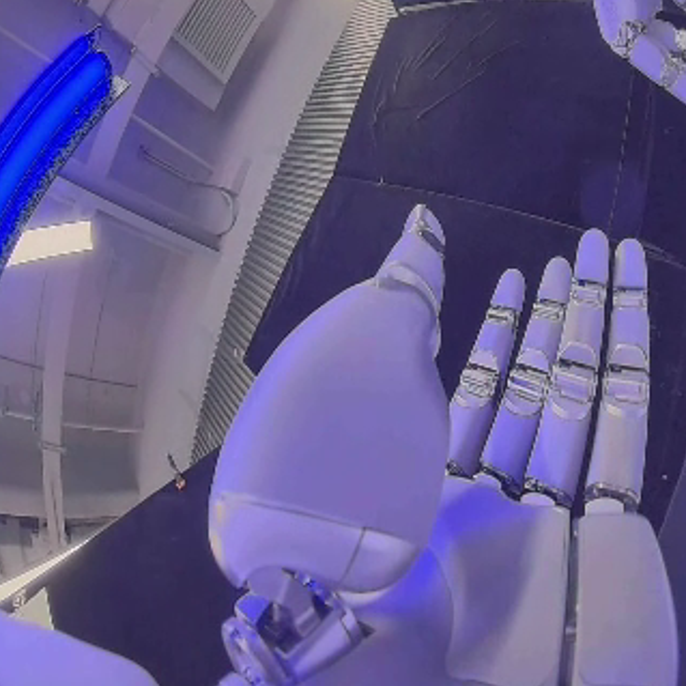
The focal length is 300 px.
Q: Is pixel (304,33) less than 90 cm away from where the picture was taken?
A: No
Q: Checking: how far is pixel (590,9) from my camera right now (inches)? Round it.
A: Around 19 in
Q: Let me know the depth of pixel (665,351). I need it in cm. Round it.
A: Around 38 cm
